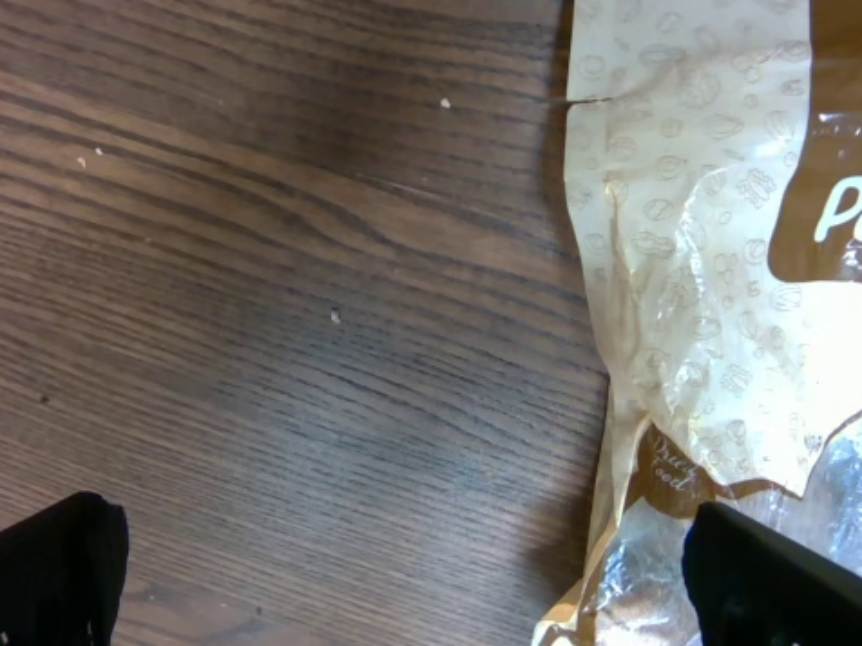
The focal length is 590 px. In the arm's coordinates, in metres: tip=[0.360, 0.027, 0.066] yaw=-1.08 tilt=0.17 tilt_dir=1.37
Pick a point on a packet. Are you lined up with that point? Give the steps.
Packet: pixel (772, 167)
Where the gripper would land: (430, 352)
Error right in the image ~ 0.067 m
Error up in the image ~ 0.055 m
Image right, in the arm's axes = (cos(yaw), sin(yaw)) = (cos(-1.08), sin(-1.08)) = (0.471, -0.882)
Image up, in the arm's axes = (-sin(yaw), cos(yaw)) = (0.882, 0.471)
Move = error right * image right + error up * image up = 0.067 * (0.471, -0.882) + 0.055 * (0.882, 0.471) = (0.080, -0.033) m
Goal = tip + move = (0.360, 0.027) + (0.080, -0.033) = (0.440, -0.006) m
Length of the move = sqrt(0.080**2 + (-0.033)**2) = 0.087 m
Lined up (within 0.02 m)? 0.087 >= 0.02, so no
